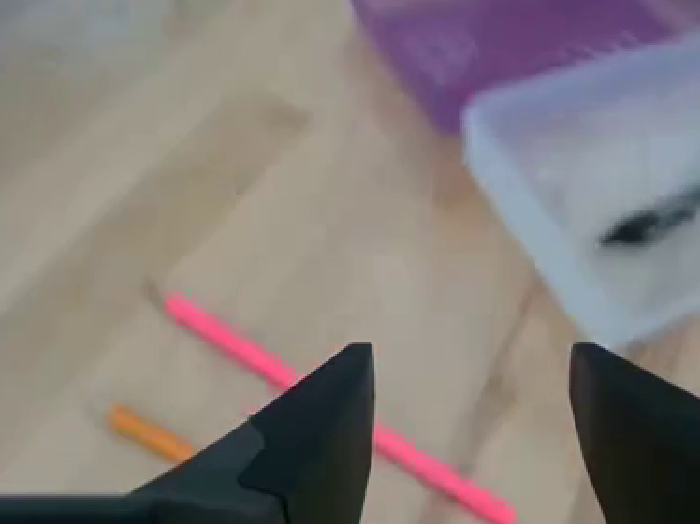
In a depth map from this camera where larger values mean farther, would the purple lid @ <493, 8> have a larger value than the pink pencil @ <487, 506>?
Yes.
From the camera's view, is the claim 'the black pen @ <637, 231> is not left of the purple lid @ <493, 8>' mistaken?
No.
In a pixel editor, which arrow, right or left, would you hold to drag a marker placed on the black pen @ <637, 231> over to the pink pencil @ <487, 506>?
Left.
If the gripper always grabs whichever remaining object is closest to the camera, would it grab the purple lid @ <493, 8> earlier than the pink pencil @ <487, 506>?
No.
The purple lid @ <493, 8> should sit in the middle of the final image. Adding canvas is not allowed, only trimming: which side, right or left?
Left.
